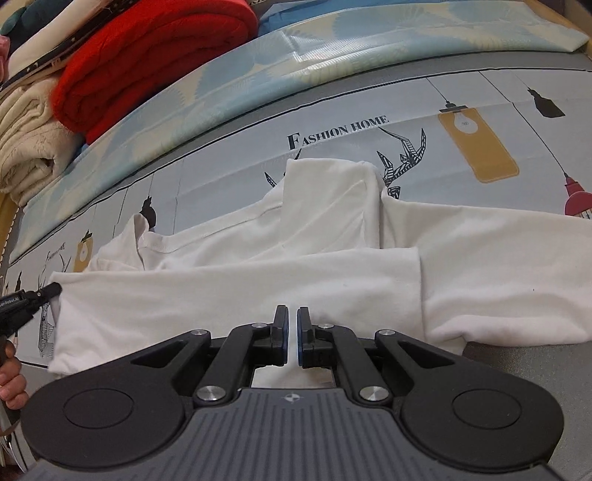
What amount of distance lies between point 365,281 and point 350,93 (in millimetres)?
292

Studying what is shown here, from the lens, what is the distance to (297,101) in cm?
36.6

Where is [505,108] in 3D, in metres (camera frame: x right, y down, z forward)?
(0.281, -0.188, 0.251)

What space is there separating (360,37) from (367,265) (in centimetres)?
46.5

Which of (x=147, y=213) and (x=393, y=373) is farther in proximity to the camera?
(x=147, y=213)

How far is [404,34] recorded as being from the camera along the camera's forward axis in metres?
0.358

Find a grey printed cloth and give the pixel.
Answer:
(229, 148)

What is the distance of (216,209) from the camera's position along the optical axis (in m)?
0.330

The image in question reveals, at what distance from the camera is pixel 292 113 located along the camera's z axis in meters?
0.360

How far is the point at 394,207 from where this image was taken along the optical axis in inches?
9.51

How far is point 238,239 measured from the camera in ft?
0.985

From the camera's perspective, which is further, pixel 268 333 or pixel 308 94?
pixel 308 94

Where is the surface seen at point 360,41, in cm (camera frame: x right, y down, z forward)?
(11.9, -37.3, 38.1)

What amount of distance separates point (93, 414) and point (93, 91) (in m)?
0.758

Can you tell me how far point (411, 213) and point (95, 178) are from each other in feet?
2.038

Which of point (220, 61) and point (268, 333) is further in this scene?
point (220, 61)

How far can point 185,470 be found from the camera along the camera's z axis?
3.3cm

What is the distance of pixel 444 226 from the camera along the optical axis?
0.751ft
